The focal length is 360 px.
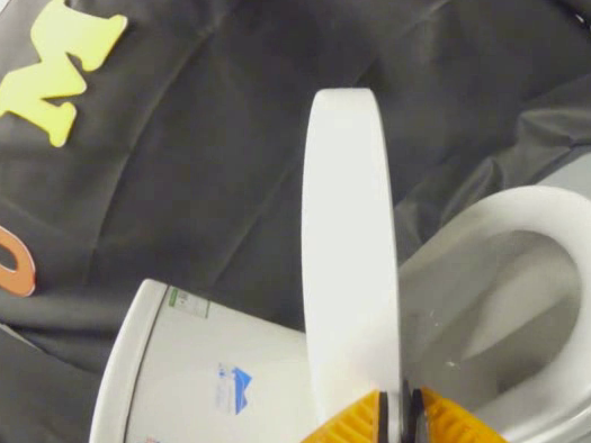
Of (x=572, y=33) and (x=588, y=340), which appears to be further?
(x=572, y=33)

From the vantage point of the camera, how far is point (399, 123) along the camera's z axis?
36.18 inches

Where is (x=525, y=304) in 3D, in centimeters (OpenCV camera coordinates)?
(29.9, 12.5, 39.8)

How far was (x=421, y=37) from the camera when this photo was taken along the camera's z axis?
0.783 meters

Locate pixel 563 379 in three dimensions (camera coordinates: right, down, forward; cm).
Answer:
(21.3, 15.1, 21.1)

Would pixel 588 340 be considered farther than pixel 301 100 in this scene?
No

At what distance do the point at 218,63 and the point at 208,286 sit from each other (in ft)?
2.424

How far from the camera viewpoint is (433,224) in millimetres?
1081

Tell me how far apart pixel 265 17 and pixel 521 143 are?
0.819m

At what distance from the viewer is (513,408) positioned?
9.22 inches

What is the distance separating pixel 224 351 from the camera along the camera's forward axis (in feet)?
1.663

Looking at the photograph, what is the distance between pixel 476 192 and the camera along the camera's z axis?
99.5 cm

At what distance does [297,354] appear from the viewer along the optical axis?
565 millimetres

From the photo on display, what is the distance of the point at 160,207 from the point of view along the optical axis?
38.40 inches

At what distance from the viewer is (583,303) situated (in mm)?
236

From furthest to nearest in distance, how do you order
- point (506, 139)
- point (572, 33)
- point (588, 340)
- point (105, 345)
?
1. point (105, 345)
2. point (506, 139)
3. point (572, 33)
4. point (588, 340)

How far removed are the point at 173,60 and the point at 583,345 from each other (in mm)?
979

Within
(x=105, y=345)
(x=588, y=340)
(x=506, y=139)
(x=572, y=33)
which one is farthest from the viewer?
(x=105, y=345)

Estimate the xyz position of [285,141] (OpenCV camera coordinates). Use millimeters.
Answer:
(-34, -237, 924)

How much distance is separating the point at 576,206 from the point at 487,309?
0.211m

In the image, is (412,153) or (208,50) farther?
(412,153)

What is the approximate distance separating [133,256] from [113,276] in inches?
4.86

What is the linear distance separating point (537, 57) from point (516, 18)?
0.470 ft
